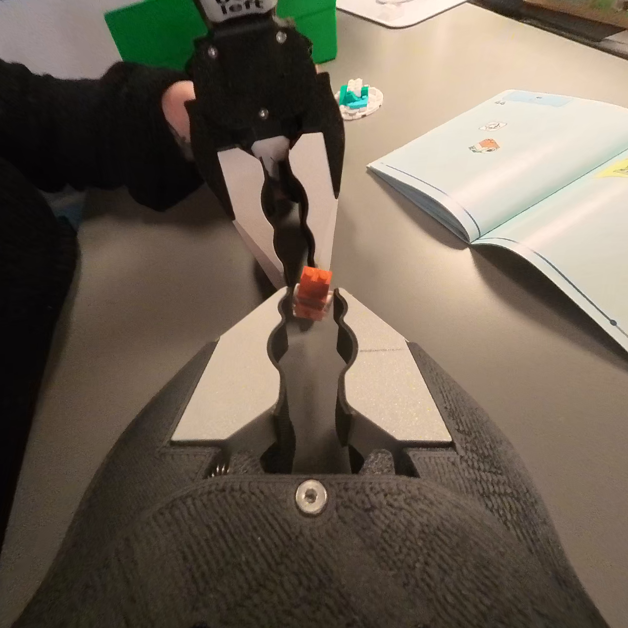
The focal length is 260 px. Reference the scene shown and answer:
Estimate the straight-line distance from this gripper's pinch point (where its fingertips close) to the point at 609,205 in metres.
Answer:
0.189

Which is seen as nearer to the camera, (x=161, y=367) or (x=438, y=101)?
(x=161, y=367)

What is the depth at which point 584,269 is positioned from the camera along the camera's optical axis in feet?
0.488

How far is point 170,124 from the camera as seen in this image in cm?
23.0

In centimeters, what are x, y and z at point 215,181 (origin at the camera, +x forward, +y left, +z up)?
(16.2, 6.1, 8.2)

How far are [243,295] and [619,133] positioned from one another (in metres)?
0.309

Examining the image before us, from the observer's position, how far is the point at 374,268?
193 mm

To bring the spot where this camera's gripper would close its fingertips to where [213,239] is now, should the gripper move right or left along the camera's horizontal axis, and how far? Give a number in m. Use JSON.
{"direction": "left", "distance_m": 0.091}

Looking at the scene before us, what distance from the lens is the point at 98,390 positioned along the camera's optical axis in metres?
0.184

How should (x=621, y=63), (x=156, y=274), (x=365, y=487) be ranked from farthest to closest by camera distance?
(x=621, y=63) → (x=156, y=274) → (x=365, y=487)

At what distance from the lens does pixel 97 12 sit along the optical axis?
5.836ft

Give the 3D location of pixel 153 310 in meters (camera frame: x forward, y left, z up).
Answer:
(0.211, 0.128, 0.002)

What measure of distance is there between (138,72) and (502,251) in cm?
33.3

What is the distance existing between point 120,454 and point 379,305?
0.152 m

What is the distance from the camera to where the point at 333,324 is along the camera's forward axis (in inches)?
6.98

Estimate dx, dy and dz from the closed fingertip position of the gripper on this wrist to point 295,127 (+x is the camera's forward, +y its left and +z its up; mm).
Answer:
(13, 11, 104)

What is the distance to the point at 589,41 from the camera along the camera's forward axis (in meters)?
0.284

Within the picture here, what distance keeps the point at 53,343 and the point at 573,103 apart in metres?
0.475

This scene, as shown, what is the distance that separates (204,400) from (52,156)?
1.155 feet

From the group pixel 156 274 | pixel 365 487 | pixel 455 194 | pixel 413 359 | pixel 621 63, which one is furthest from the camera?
pixel 621 63

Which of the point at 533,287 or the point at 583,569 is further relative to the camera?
the point at 533,287

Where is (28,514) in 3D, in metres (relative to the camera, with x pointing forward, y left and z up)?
(0.153, 0.165, -0.116)

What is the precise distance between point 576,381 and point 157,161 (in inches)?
13.80

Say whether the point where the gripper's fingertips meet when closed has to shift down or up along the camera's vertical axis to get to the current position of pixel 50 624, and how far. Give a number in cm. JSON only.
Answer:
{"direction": "down", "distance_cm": 5.9}

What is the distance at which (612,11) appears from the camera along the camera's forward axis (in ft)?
0.935

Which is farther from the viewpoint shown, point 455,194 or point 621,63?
point 621,63

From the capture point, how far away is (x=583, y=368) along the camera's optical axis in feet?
0.456
